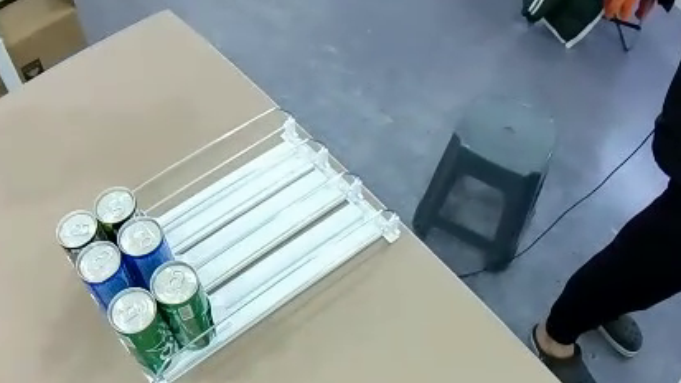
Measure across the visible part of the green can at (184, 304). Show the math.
Real size ≈ 5.0 cm
Opposite edges: (165, 314), (206, 294)
Size in pixels = √((206 - 165)² + (314 - 294)²) = 46 px
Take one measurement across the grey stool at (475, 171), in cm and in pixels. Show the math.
Real size ≈ 27.8 cm
Opposite edges: (443, 155), (534, 201)
Size in pixels = √((534 - 443)² + (201 - 155)²) = 102 px
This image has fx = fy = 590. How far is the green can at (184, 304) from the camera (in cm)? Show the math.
Depth = focal length × real size / size in pixels = 590 × 5.0 / 46 = 64.1 cm
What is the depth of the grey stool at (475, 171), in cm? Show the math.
Depth = focal length × real size / size in pixels = 590 × 27.8 / 102 = 160.8 cm
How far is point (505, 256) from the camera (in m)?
1.725
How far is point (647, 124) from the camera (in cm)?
211.9
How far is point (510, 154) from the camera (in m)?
1.471
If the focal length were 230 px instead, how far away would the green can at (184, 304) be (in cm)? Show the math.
Depth = focal length × real size / size in pixels = 230 × 5.0 / 46 = 25.0 cm
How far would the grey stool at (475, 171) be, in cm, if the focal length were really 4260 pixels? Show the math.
Depth = focal length × real size / size in pixels = 4260 × 27.8 / 102 = 1161.1 cm
